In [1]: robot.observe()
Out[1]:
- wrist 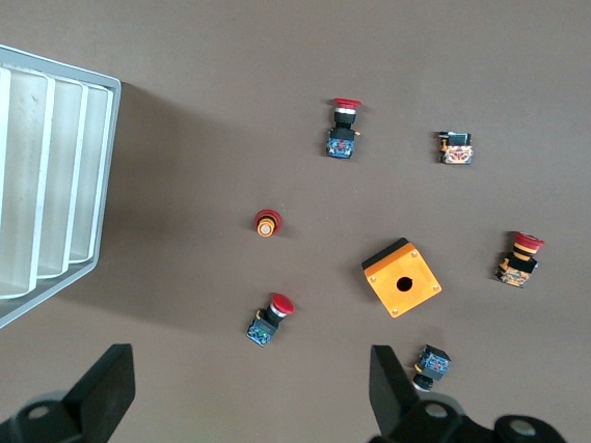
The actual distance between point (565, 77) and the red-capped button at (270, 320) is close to 534 millimeters.
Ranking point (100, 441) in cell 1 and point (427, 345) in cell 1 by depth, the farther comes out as point (427, 345) in cell 1.
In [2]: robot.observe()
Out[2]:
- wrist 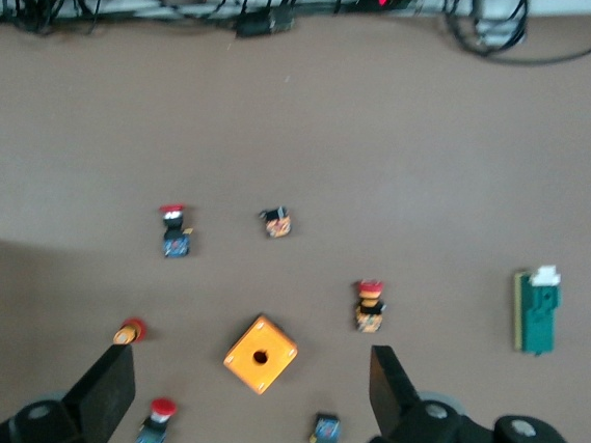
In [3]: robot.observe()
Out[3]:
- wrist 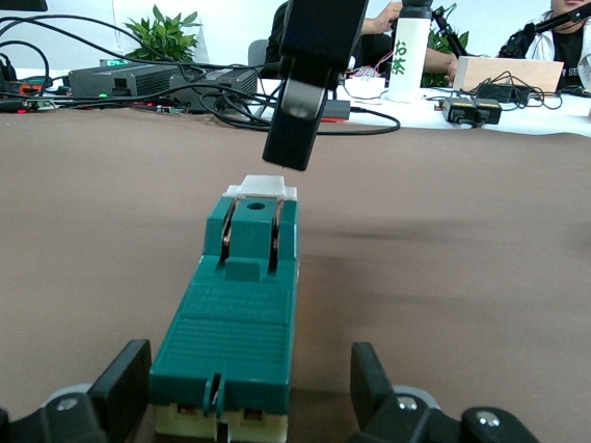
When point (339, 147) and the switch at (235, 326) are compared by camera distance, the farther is point (339, 147).
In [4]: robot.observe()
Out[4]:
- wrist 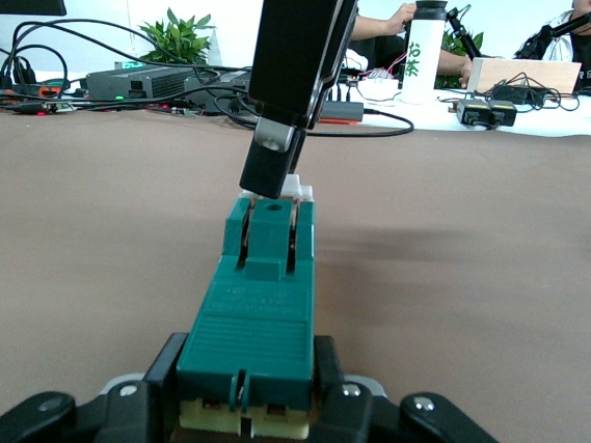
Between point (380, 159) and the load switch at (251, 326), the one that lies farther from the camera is point (380, 159).
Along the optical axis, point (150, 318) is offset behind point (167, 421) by 66 millimeters.
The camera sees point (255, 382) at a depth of 125 millimeters.
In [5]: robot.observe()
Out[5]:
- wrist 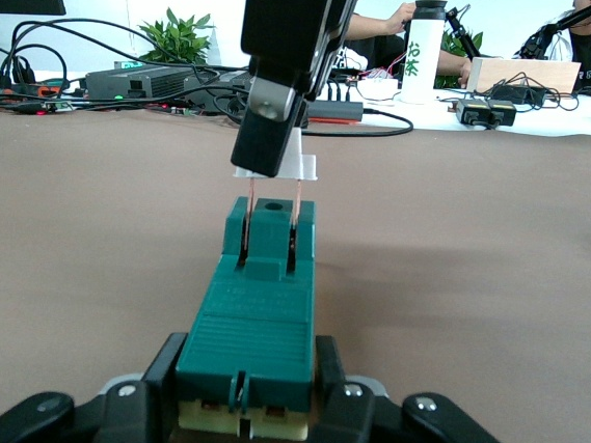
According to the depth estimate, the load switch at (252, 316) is 148 millimeters from the camera.
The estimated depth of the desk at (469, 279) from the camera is 237 millimeters.
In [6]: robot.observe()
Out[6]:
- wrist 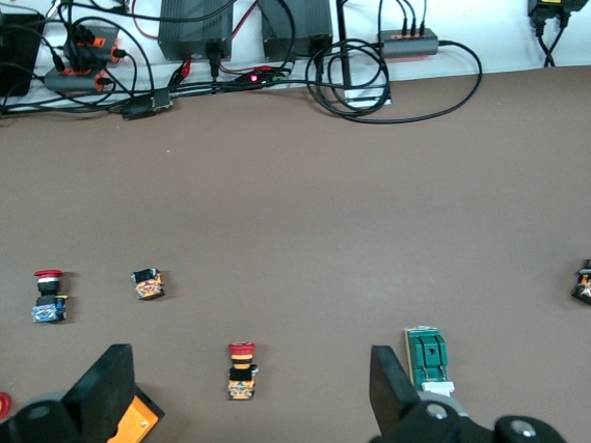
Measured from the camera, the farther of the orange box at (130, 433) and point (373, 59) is point (373, 59).
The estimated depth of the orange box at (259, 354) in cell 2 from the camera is 575 millimeters.
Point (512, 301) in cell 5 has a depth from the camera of 220 millimeters.
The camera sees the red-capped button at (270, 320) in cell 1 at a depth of 614 millimeters.
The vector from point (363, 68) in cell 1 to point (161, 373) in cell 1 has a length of 571 millimeters.
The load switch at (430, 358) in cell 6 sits 538 millimeters from the camera.
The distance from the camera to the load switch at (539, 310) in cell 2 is 609 millimeters.
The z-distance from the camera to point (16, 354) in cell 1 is 660 millimeters.
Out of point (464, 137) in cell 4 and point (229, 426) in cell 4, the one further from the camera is point (464, 137) in cell 4.
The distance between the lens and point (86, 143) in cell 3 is 461 millimeters.
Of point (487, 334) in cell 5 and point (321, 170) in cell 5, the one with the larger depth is point (321, 170) in cell 5.
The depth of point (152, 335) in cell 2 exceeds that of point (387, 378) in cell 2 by 498 millimeters.
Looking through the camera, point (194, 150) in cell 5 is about 462 millimeters away.
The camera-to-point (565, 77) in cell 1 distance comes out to 547 millimeters.
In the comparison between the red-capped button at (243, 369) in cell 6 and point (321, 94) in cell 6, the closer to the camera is the red-capped button at (243, 369) in cell 6.
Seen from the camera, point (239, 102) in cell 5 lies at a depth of 637 millimeters.
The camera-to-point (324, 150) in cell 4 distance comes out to 482 millimeters.
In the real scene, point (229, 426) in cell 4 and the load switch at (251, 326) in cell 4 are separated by 33 millimeters, point to point.
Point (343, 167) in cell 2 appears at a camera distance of 638 millimeters.
